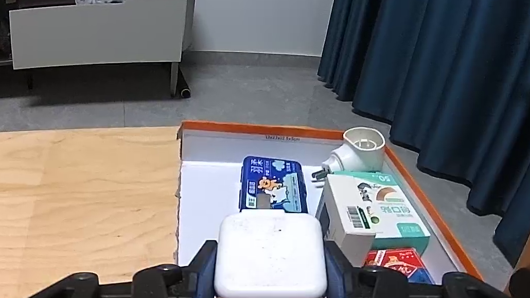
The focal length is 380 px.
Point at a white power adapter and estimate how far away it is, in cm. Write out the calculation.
Position in the image: (270, 254)
Endpoints: (215, 265), (326, 271)
Apparent span = sqrt((326 - 215)^2 + (271 - 265)^2) = 111 px
Real span: about 3.8 cm
Distance = focal length * real span / apparent span = 380 * 3.8 / 111 = 13.0 cm
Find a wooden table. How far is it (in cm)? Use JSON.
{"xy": [15, 213], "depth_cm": 30.1}
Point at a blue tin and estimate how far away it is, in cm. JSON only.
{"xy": [271, 185], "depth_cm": 34.9}
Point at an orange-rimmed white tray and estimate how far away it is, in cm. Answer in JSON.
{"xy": [205, 189], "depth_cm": 38.2}
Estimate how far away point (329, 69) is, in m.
1.771
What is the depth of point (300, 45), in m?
1.858
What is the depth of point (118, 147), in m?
0.421
